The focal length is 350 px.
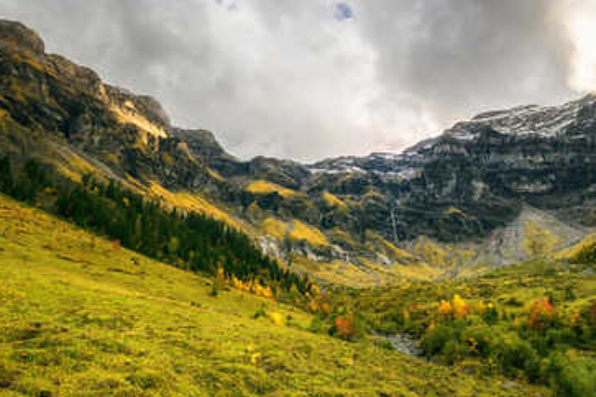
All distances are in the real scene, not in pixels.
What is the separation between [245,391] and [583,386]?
3749cm

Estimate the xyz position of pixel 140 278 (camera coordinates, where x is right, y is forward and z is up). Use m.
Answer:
(-22.36, 55.41, -11.64)

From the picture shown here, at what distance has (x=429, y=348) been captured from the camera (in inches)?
2289

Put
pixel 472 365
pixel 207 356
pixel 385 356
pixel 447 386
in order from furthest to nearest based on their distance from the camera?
pixel 472 365 → pixel 385 356 → pixel 447 386 → pixel 207 356

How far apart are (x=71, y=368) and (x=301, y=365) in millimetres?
12810

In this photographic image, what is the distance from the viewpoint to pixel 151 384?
1229 cm

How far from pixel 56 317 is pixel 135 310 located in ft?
27.1

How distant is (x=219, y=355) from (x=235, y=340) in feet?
20.8

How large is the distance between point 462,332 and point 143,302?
159 feet

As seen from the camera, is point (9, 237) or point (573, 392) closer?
point (573, 392)

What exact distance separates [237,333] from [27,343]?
15538mm

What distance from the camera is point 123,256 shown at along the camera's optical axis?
6807cm

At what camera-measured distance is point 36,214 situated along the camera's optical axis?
75319 millimetres

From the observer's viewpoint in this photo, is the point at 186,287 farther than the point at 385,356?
Yes

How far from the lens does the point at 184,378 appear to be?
14.0 metres

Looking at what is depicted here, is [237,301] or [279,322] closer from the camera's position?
[279,322]

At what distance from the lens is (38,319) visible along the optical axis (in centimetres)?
1906

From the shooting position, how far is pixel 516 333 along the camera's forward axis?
2107 inches

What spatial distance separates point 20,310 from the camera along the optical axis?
20.6 meters

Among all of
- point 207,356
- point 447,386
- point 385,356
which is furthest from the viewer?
point 385,356

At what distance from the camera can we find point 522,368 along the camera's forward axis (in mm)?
43958

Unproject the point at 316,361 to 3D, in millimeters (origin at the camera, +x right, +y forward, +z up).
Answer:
(1549, 23709, -10873)

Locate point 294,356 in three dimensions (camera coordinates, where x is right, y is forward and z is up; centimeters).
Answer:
(13, 2369, -1046)
